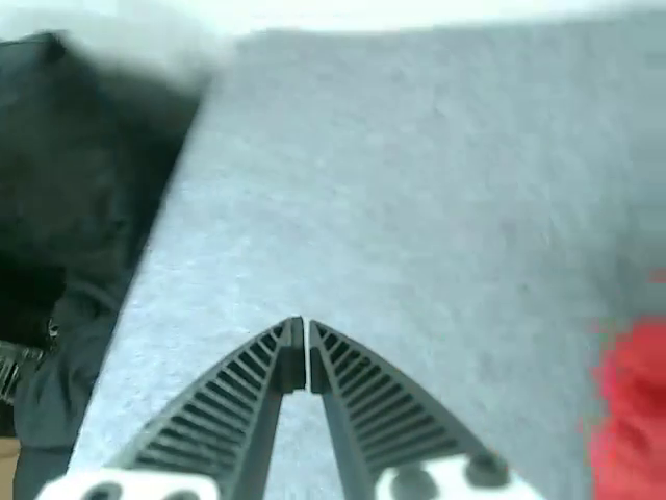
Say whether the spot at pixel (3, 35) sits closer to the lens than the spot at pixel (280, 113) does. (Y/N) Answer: N
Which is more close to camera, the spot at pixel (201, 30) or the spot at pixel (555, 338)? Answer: spot at pixel (555, 338)
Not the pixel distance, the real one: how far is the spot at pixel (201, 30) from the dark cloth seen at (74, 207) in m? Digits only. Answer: 0.229
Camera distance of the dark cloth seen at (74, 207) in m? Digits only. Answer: 0.469
